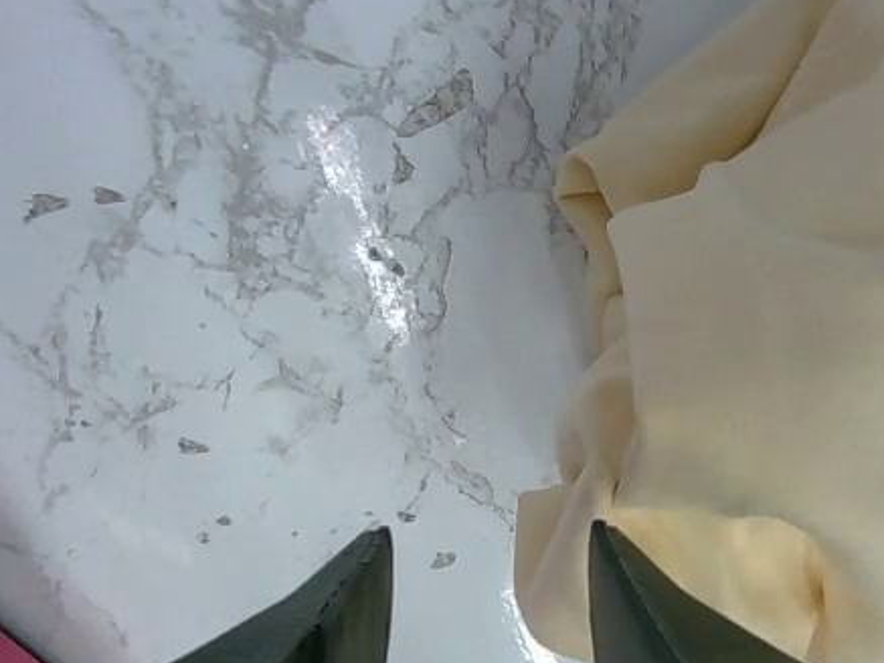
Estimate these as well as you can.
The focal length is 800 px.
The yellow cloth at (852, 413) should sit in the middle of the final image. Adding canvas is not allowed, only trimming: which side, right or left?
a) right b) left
b) left
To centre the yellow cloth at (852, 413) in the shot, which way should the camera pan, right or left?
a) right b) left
a) right
